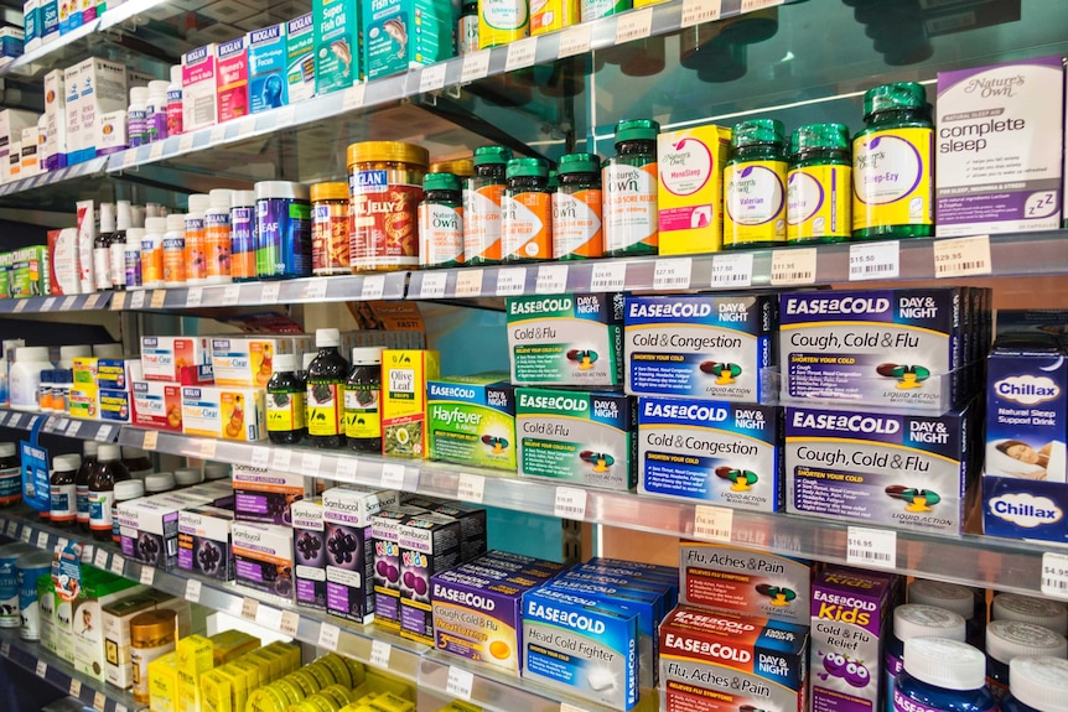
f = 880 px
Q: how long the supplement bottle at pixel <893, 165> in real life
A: ~10.8 cm
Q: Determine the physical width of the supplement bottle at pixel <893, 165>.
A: ~5.6 cm
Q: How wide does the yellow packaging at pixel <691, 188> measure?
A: ~5.1 cm
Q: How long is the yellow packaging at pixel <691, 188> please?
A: ~9.9 cm
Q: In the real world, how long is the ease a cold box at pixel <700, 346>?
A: ~11.7 cm
